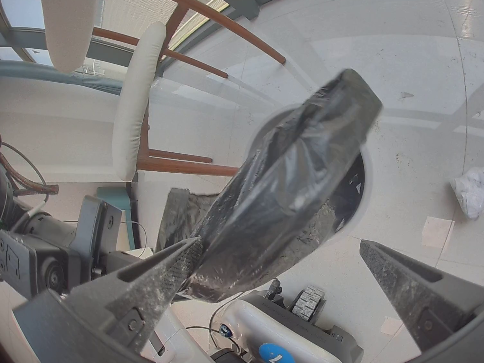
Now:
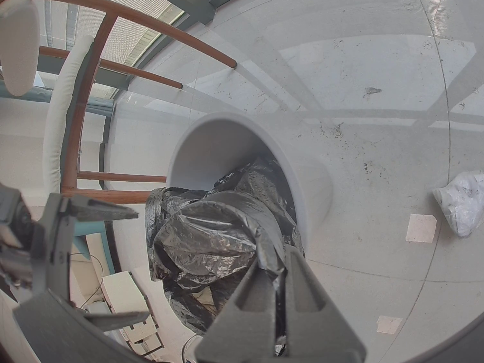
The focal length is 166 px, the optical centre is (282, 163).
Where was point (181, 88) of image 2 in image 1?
[226, 78]
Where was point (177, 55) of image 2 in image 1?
[220, 47]
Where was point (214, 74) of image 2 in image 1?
[262, 68]
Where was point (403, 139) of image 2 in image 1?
[428, 137]
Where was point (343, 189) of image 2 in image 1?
[377, 174]
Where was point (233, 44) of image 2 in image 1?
[280, 41]
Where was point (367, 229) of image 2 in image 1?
[394, 209]
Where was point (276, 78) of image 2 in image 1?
[324, 76]
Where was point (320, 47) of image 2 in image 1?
[364, 53]
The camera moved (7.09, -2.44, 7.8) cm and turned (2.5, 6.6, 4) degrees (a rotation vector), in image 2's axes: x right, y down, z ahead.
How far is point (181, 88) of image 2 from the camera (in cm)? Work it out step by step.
In image 1: (226, 78)
Lens distortion: too large to triangulate
Estimated depth ≈ 64.6 cm
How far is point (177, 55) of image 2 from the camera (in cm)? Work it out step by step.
In image 1: (220, 47)
Lens distortion: too large to triangulate
Estimated depth ≈ 70.3 cm
